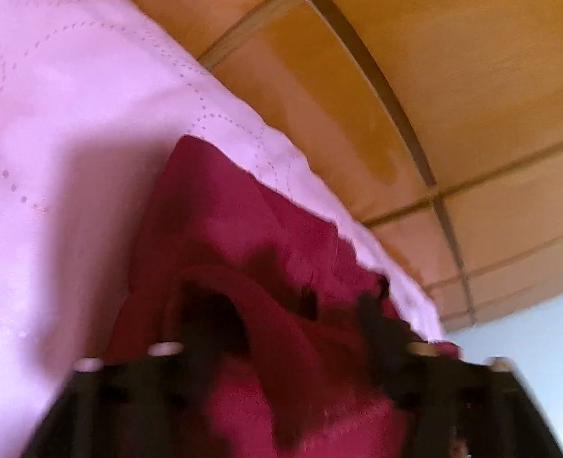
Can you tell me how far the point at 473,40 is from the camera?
20.4cm

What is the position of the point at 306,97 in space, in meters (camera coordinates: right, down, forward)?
(0.030, -0.162, 0.309)

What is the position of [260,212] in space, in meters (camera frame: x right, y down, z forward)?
(-0.014, -0.011, 0.184)

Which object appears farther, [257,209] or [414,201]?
[414,201]

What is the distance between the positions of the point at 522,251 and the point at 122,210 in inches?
33.30

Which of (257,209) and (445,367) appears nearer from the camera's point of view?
(445,367)

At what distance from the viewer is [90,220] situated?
11.7cm

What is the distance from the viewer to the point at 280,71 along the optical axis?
284 millimetres

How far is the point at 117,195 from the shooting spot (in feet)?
0.439

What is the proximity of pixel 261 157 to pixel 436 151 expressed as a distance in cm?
26.9

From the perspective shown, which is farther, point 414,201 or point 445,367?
point 414,201

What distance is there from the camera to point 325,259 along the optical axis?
25.3 centimetres

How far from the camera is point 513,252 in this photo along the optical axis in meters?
0.535

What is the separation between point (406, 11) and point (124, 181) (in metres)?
0.309

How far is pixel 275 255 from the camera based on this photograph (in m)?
0.190

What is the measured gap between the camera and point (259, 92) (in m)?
0.308

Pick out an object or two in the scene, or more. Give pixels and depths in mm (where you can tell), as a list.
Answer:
- dark red small garment (221, 220): 151 mm
- pink quilted bedspread (47, 117)
- glossy wooden panelled wardrobe (471, 86): 253 mm
- white wall (560, 354)

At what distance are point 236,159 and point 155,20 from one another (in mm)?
211
